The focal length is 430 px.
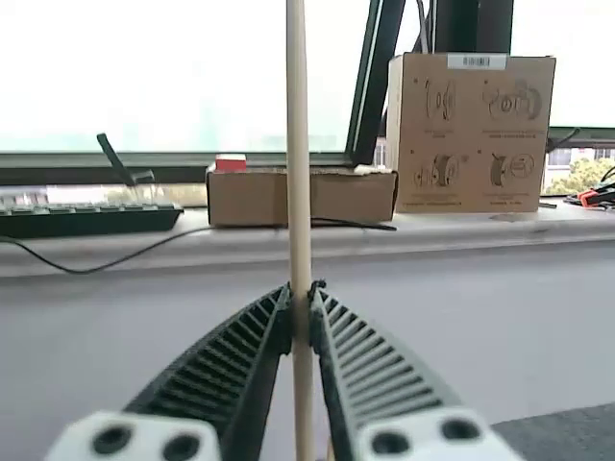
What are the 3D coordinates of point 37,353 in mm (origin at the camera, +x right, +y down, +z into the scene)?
(-250, 116, 405)

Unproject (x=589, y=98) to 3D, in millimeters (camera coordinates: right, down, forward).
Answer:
(682, -317, 1048)

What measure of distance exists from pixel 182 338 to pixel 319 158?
0.47m

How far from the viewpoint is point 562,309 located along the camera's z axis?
0.56m

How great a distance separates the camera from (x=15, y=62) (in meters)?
0.64

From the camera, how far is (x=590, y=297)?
1.859 feet

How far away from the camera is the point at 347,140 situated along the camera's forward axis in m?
0.82

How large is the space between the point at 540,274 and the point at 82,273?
1.654 feet

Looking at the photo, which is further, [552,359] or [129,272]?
[552,359]

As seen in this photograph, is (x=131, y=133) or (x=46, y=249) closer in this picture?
(x=46, y=249)

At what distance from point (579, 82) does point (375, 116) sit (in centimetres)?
58.5

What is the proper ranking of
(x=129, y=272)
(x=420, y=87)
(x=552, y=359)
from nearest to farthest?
(x=129, y=272) < (x=420, y=87) < (x=552, y=359)

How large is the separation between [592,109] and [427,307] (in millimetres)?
875

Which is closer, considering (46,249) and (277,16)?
(46,249)

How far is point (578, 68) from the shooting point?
1.01m

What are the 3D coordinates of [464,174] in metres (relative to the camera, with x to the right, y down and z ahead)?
(0.188, -0.066, 0.518)

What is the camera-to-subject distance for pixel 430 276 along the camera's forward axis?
0.50 metres

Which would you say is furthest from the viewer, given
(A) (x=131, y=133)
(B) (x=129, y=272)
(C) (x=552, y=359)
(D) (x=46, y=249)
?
(A) (x=131, y=133)

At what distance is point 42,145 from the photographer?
700 mm

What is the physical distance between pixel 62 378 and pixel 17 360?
43mm

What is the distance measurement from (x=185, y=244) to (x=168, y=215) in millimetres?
33

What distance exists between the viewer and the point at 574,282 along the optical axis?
1.814ft

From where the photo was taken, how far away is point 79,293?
40.5 cm
